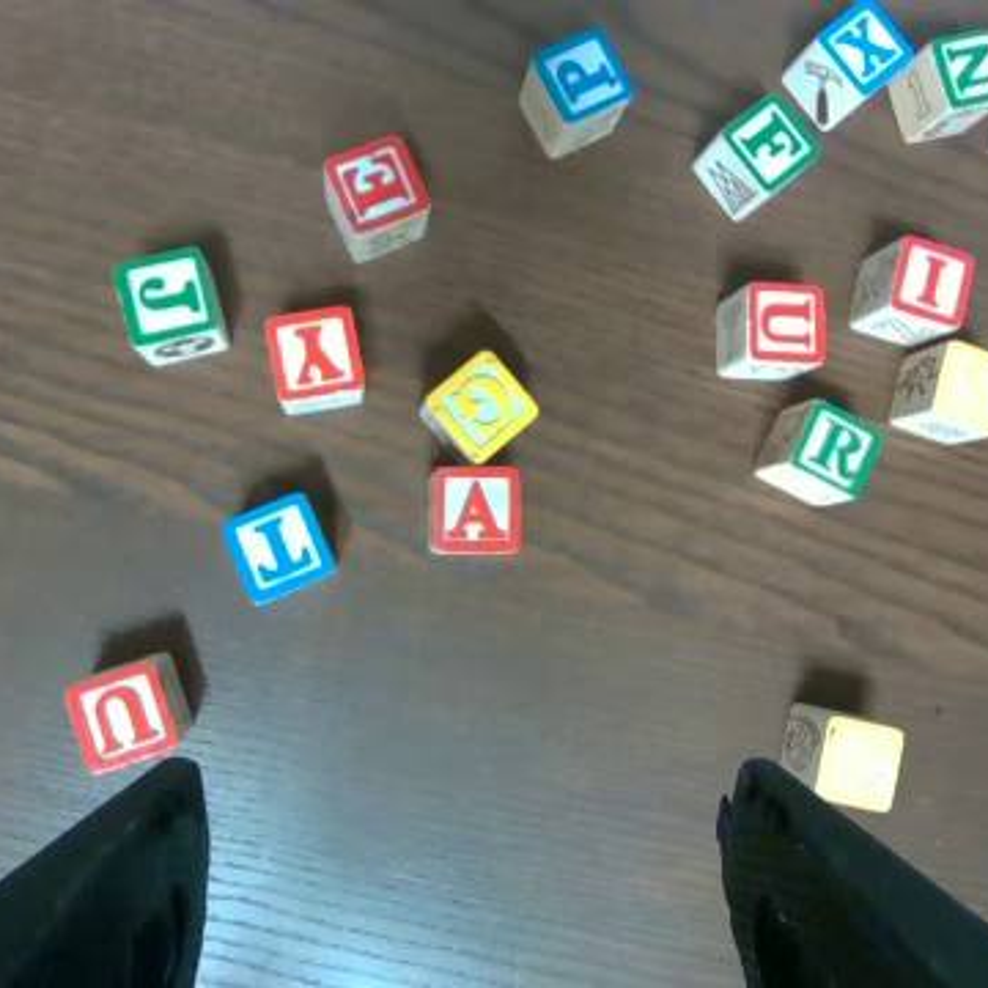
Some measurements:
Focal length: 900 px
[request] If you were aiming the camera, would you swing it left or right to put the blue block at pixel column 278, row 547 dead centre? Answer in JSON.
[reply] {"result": "left"}
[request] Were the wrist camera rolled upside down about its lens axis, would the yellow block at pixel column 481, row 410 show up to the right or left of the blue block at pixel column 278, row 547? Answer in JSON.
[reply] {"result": "left"}
